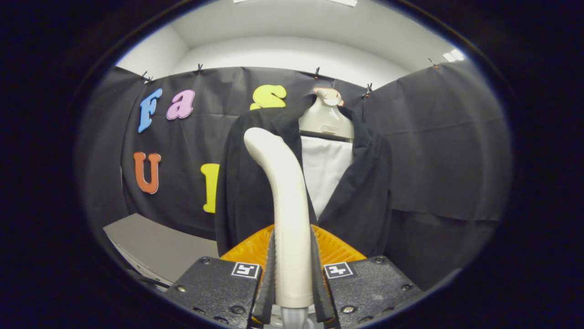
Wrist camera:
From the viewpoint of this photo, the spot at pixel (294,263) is 8.0cm away.
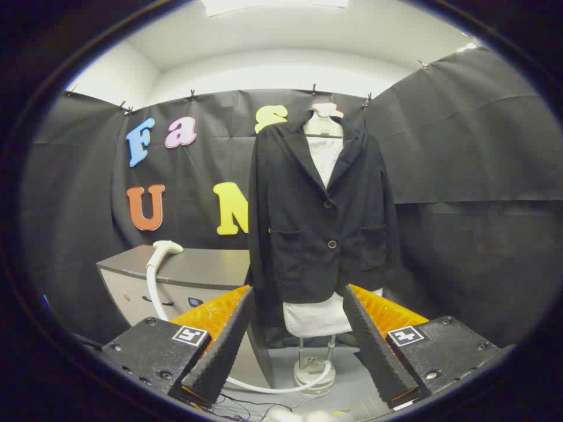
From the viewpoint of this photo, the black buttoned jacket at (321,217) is 48.5cm away.
